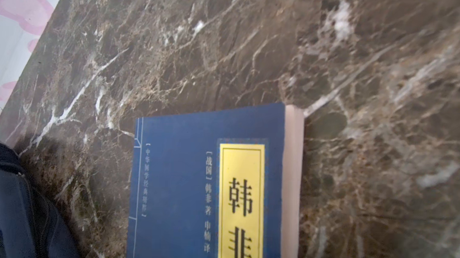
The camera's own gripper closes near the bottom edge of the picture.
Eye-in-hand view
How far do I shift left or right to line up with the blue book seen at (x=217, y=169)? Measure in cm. left: 2 cm
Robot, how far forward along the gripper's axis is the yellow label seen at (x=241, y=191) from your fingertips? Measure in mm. 18 mm
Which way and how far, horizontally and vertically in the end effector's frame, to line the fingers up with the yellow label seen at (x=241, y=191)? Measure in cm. left: 1 cm, up: 2 cm
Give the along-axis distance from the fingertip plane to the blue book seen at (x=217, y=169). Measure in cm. 3 cm
